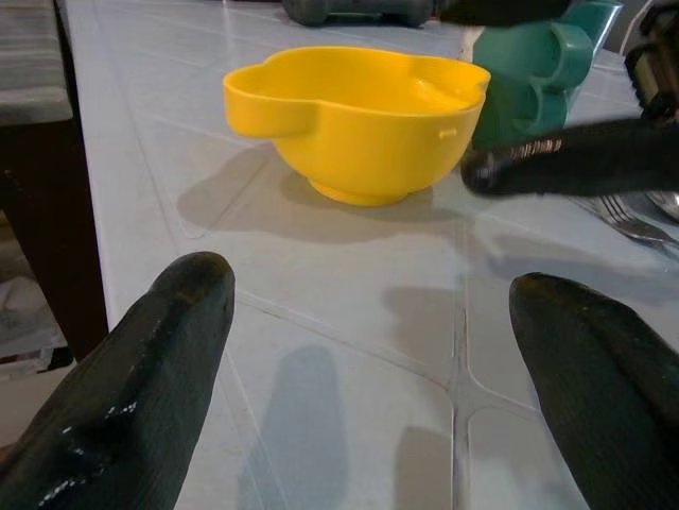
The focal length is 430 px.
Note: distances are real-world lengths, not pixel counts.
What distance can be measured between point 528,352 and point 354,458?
57 mm

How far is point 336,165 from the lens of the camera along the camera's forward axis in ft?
0.621

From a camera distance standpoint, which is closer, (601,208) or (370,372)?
(370,372)

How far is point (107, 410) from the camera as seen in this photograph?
56 mm

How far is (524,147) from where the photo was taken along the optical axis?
0.132 metres

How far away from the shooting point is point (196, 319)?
7.6 centimetres

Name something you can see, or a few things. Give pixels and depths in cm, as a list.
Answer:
- bowl (354, 117): 17.0 cm

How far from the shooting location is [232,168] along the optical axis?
0.237 m

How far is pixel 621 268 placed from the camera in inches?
7.98

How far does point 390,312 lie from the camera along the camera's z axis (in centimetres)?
16.4

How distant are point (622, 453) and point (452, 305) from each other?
4.23 inches

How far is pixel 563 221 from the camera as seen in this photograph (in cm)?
23.0

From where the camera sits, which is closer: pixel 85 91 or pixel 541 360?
pixel 541 360

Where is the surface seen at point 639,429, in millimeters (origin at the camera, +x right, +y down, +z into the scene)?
(42, 25, 61)

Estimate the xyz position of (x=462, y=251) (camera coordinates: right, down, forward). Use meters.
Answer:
(0.055, -0.001, 0.201)

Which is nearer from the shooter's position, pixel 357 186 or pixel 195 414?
pixel 195 414

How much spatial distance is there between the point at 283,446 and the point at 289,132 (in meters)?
0.119

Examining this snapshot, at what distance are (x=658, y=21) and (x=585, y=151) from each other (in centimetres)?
4.3
